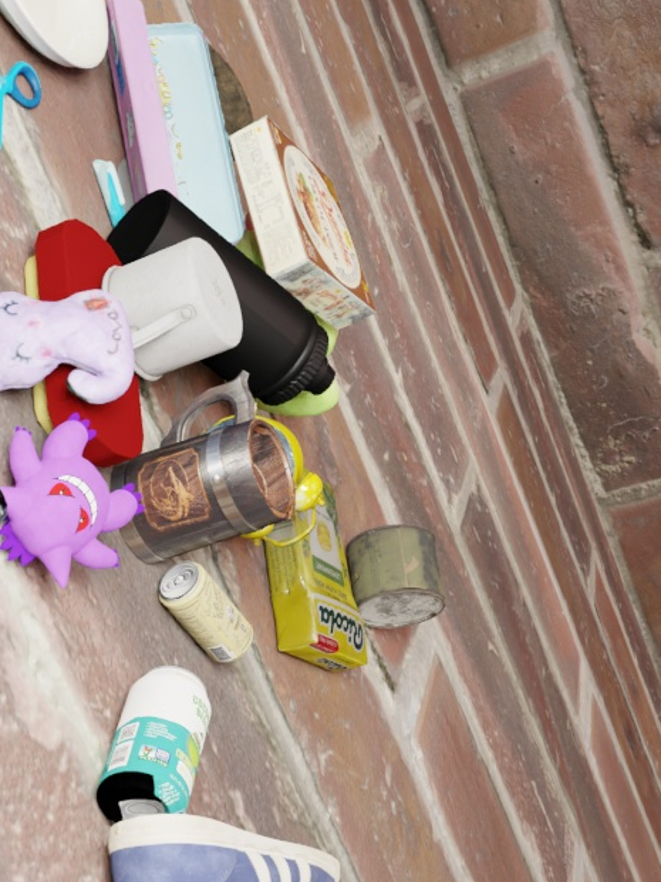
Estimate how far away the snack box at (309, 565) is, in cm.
116.0
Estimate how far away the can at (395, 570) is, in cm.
129.1
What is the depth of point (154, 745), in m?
0.780
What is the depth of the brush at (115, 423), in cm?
88.5
